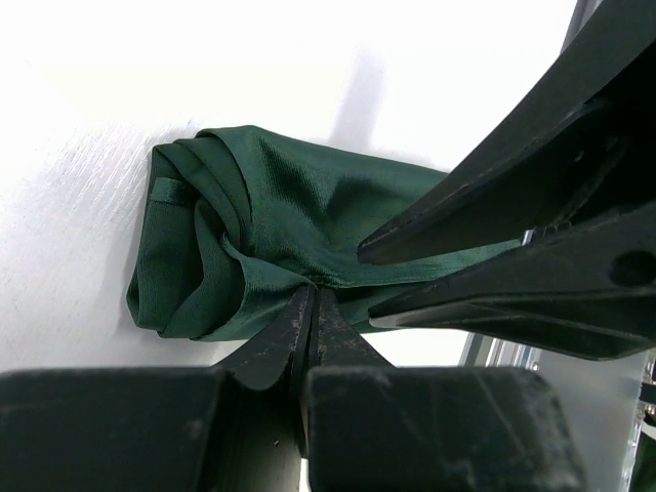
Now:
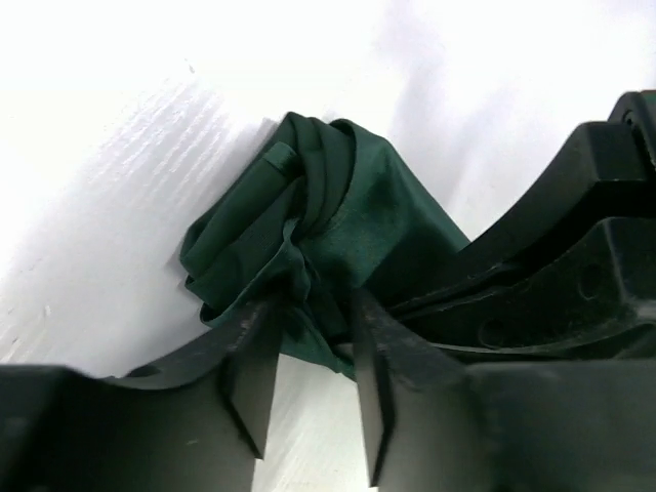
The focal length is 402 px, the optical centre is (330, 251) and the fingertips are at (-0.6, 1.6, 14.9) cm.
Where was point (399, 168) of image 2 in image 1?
[285, 143]
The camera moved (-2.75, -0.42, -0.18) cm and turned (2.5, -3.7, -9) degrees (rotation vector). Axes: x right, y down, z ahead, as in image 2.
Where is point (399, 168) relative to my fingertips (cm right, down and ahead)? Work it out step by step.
In image 1: (285, 143)
Lens distortion: small
Corrected for the turn = (285, 143) rotated by (-2.5, 3.7, 9) degrees = (327, 158)
Shift in x = 327 - 399 = -72 px
Pixels from centre = 327 - 330 = -3 px
Depth = (focal length · move right - pixels from centre · move ahead) / shift = (402 · (-2.75) - (-3) · (-0.18)) / (-72) = (-1105.5 - 0.54) / (-72) = -1106.04 / (-72) = 15.4 cm
Right of the camera = (x - centre x) · depth / focal length = (399 - 330) · 15.4 / 402 = 2.6 cm
Down from the camera = (y - centre y) · depth / focal length = (168 - 251) · 15.4 / 402 = -3.2 cm
From the fingertips = (right, down, depth) - fingertips = (2.6, -3.2, 15.4) - (-0.6, 1.6, 14.9) = (3.2, -4.8, 0.5) cm
Between the fingers? no
